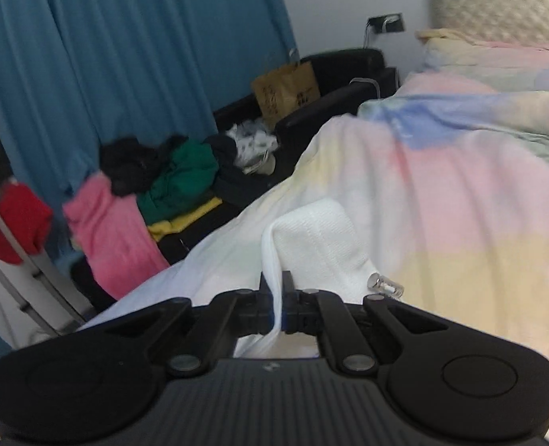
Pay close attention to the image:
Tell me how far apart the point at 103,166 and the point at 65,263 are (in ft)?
1.581

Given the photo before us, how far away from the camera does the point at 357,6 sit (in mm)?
1140

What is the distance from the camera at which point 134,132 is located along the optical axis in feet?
4.392

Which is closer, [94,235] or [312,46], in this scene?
[94,235]

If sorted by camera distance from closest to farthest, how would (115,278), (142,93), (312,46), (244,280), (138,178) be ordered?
(244,280) → (115,278) → (138,178) → (142,93) → (312,46)

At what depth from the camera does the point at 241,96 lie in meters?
1.623

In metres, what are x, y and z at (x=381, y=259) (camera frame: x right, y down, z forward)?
(0.130, 0.046, 0.345)

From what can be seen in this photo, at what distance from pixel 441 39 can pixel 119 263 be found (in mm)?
1335

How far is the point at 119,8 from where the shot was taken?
104.7cm

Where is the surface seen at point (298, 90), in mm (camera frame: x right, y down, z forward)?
(117, -652, 1357)

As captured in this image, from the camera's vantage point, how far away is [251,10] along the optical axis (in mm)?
1461

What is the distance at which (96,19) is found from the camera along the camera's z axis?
39.20 inches

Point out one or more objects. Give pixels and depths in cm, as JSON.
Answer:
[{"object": "pastel bedspread", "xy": [468, 206], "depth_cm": 35.2}]

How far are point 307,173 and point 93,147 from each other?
1192 millimetres

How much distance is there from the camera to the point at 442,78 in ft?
2.154

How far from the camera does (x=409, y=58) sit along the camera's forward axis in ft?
3.565

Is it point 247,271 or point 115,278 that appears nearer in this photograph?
point 247,271

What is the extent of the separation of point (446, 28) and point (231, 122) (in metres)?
1.187
